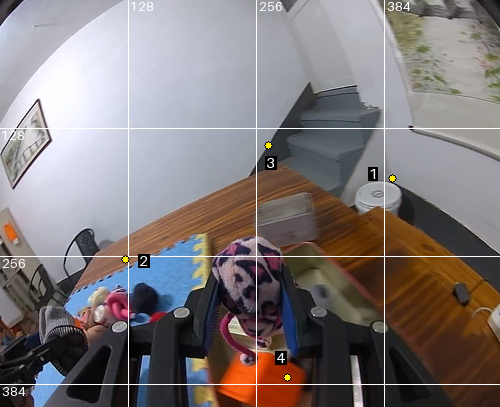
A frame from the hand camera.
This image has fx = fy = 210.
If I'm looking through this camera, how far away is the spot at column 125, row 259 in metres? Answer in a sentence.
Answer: It's about 0.607 metres away.
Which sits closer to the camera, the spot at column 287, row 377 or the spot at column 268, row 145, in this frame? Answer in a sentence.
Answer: The spot at column 287, row 377 is closest.
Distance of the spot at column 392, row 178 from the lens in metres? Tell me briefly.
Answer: Close to 1.240 metres.
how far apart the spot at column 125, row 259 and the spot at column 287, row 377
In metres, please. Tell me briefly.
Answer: About 0.656 metres apart.
